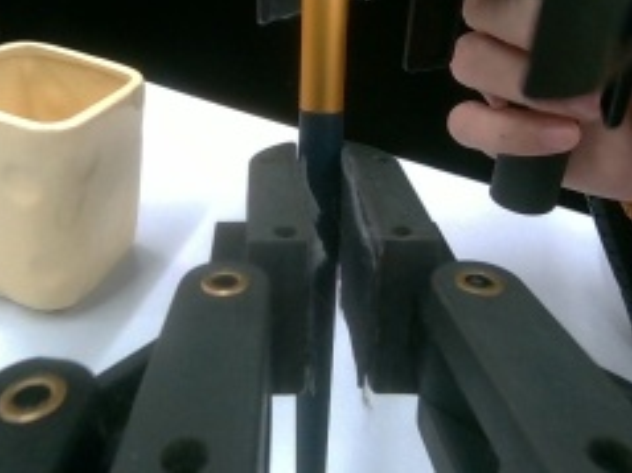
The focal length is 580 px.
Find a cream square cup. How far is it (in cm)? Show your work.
Position in the image: (48, 104)
Opposite edges: (27, 43), (27, 305)
Apparent size = 305 - 43 = 262 px
Physical size: about 13.5 cm
Distance from the camera = focal length * physical size / apparent size = 580 * 13.5 / 262 = 29.9 cm
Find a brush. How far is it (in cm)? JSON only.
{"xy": [323, 40], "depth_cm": 8.6}
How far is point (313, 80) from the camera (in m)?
0.087
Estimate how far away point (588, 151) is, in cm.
20.8
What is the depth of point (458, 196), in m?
0.460
